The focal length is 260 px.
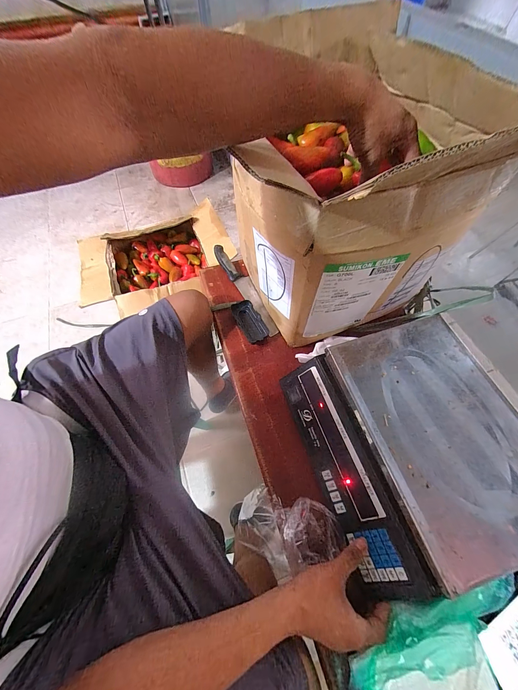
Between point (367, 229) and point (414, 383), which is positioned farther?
point (414, 383)

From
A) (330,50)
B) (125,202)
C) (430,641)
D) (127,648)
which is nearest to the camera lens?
(127,648)

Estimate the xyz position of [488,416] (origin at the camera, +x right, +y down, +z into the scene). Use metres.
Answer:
(0.347, 0.108, 0.390)

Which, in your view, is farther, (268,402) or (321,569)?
(268,402)

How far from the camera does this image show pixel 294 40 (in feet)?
1.41

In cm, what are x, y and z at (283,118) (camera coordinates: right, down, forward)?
(3.9, -35.9, 40.0)

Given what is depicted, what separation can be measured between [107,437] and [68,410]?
83mm

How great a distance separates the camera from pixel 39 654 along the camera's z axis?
0.948ft

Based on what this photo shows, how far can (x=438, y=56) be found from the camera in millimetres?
331

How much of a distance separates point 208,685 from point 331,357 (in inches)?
15.75

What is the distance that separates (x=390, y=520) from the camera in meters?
0.36

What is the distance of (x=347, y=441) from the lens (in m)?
0.41

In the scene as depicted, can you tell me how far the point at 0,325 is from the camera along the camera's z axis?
1155 millimetres

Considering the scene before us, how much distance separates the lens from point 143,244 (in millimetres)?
1041

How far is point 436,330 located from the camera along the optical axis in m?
0.46

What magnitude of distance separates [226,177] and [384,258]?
1717 mm

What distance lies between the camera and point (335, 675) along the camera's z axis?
0.35 meters

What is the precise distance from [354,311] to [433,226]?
183 millimetres

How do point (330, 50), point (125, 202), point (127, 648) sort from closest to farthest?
point (127, 648), point (330, 50), point (125, 202)

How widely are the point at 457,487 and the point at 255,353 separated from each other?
1.284 ft

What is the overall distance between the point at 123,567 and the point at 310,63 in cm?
67.5

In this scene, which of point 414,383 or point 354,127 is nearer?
point 354,127

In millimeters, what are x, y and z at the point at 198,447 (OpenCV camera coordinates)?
(-207, 354, 896)
